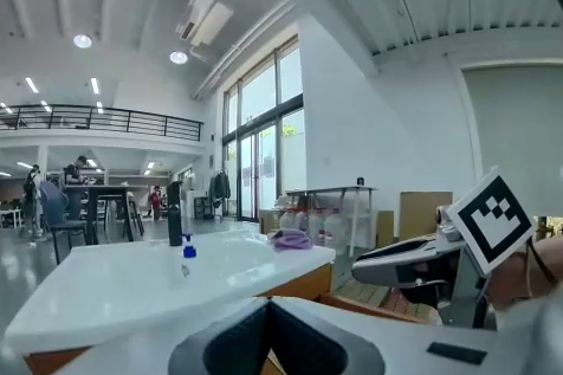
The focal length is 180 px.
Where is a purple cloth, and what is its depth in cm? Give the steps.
Position in the image: (283, 239)
Edge pixels: (270, 240), (309, 238)
Size in pixels = √((309 − 270)² + (240 − 238)²) = 39 px
Real size ≈ 10.4 cm
Depth = focal length × real size ÷ size in pixels = 180 × 10.4 ÷ 39 = 48.0 cm
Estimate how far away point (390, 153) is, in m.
1.915
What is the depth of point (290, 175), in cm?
362.9
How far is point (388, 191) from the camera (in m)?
1.977
